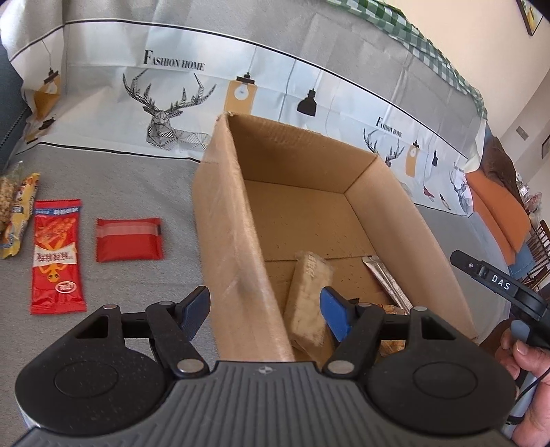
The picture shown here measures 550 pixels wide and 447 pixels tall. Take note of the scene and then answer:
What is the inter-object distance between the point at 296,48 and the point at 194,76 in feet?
0.746

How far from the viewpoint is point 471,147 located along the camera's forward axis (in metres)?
0.925

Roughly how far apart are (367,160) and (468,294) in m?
0.518

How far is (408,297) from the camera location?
1.105 feet

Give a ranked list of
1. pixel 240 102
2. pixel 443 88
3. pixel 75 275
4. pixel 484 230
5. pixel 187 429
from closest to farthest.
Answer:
1. pixel 187 429
2. pixel 75 275
3. pixel 240 102
4. pixel 443 88
5. pixel 484 230

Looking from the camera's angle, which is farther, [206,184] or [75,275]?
[206,184]

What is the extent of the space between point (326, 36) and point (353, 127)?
0.263m

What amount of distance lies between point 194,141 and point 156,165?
0.097 metres

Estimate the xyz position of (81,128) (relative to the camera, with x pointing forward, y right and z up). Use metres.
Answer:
(0.310, -0.300, 0.164)

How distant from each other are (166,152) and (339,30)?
479mm

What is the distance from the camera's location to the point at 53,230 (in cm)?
21.3

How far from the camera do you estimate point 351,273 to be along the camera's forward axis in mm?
350

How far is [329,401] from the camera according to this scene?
1.87 inches

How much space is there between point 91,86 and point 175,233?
35.0cm

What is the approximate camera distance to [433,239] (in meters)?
0.311

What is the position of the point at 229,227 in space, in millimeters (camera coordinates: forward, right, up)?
(208, -31, 2)

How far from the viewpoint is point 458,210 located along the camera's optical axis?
0.881m

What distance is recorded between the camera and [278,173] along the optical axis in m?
0.377

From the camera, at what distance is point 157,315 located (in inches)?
3.36

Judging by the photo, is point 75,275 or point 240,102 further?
point 240,102

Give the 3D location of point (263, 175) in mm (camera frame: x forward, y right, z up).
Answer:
(373, -5, 80)

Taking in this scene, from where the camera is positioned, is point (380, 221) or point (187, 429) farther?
point (380, 221)

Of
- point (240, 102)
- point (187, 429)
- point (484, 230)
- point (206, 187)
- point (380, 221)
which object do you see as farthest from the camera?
point (484, 230)
